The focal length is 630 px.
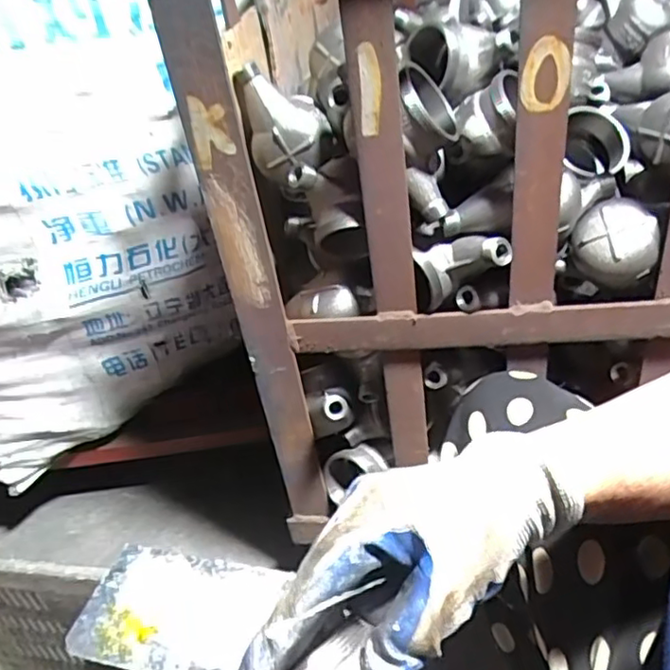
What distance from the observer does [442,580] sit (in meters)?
0.27

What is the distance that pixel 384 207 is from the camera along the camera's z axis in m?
0.57

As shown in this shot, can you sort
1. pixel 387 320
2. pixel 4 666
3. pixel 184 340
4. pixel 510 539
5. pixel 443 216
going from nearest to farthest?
pixel 510 539 → pixel 443 216 → pixel 387 320 → pixel 4 666 → pixel 184 340

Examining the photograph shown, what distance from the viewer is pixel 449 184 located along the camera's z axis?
0.58 m

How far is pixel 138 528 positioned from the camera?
40.87 inches

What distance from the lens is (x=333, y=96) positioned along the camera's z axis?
0.58 metres

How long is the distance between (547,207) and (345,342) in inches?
9.37

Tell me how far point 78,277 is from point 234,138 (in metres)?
0.41

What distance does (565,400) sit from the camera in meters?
0.54

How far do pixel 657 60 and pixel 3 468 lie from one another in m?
1.02

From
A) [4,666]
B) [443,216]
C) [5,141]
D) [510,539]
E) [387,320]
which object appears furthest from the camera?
[4,666]

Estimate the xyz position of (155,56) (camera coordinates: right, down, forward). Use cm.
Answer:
(-22.8, -35.4, 79.5)

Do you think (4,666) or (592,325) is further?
(4,666)

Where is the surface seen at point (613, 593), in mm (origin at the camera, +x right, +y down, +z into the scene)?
(193, 179, 433)

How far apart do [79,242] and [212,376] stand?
35.4 centimetres

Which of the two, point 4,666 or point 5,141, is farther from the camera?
point 4,666

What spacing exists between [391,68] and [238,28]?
0.711 feet

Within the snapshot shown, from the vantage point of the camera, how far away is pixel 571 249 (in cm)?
61.0

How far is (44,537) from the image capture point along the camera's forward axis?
1.04 meters

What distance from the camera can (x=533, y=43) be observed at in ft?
1.54

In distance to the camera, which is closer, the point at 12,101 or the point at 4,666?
the point at 12,101

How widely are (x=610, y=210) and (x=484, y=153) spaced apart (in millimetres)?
127

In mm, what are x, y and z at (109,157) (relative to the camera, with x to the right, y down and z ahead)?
(-284, -223, 787)
